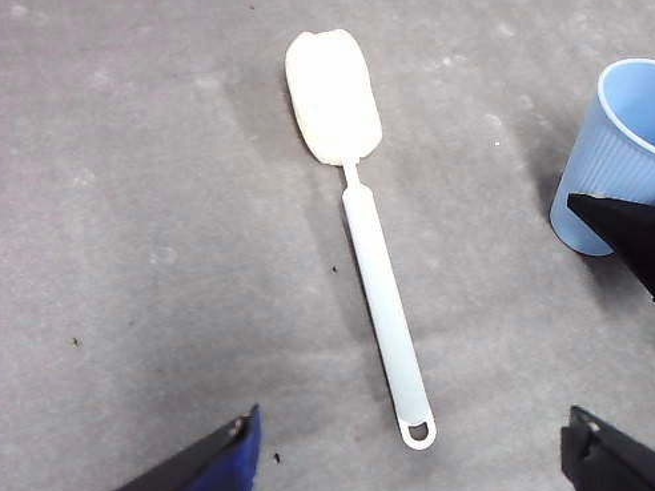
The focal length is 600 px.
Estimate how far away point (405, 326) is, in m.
0.348
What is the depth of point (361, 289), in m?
0.370
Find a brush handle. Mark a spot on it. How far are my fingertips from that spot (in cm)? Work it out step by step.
Where the fingertips would meet: at (413, 429), depth ~ 13.3 cm
Brush handle: at (364, 220), depth ~ 36.8 cm
Forward = object depth - fingertip depth = 36.8 - 13.3 = 23.5 cm
Right of the fingertips ~ -3.0 cm
Down from the fingertips ~ -8.0 cm
Total distance = sqrt(forward**2 + right**2 + down**2) = sqrt(23.5**2 + (-3.0)**2 + (-8.0)**2) = 25.0 cm
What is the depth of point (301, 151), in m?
0.414
